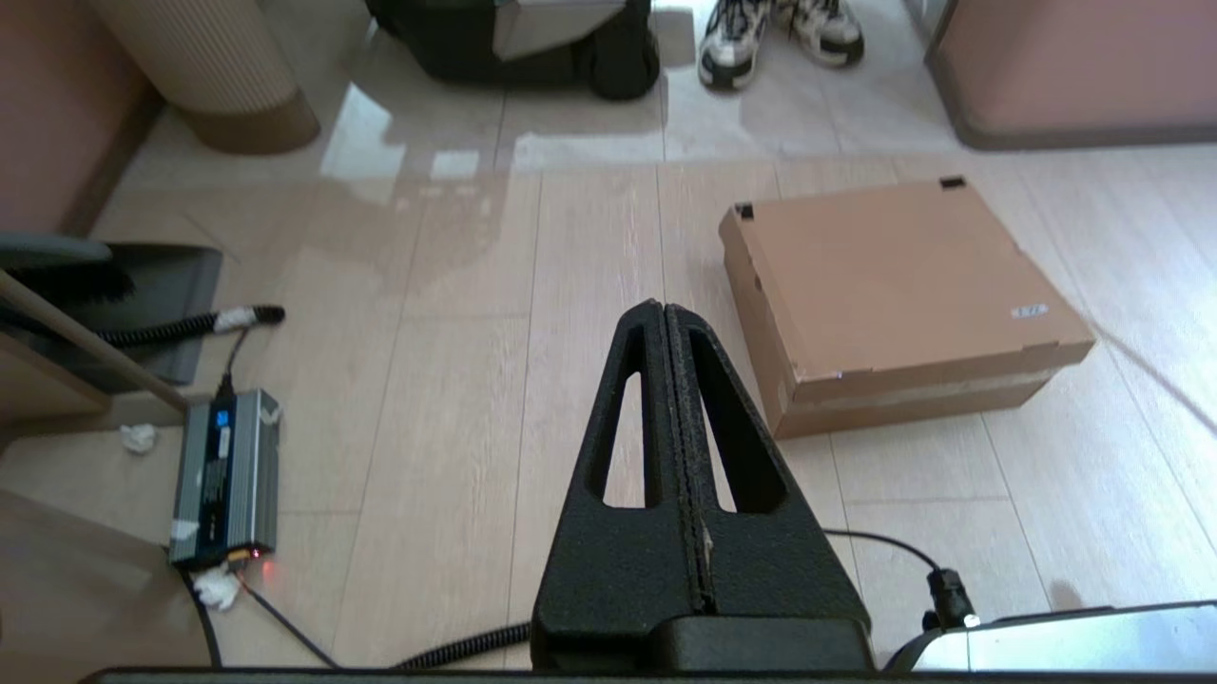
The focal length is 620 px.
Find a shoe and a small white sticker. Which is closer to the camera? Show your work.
Shoe: at (728, 41), depth ≈ 115.6 cm
Small white sticker: at (1037, 310), depth ≈ 71.5 cm
Depths: 71.5 < 115.6
Closer: small white sticker
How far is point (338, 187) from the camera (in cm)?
111.2
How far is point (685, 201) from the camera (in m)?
1.040
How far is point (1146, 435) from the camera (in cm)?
78.3
